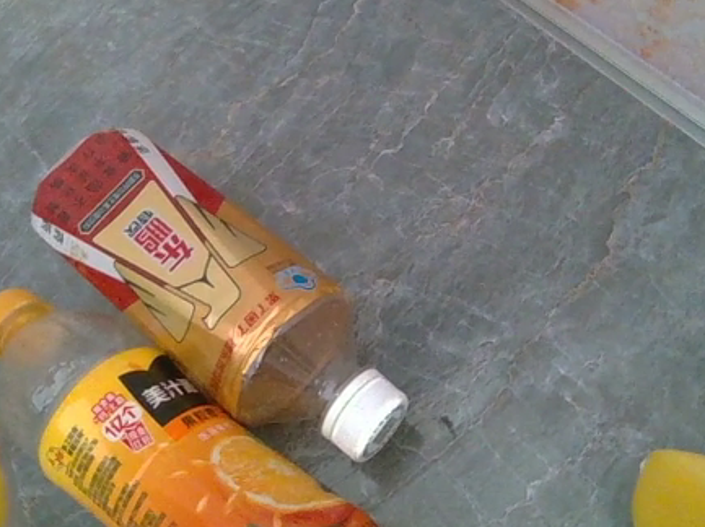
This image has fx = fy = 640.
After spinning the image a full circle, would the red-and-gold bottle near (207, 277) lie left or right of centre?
Left.
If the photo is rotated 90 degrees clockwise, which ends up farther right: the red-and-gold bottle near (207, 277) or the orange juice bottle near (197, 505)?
The red-and-gold bottle.
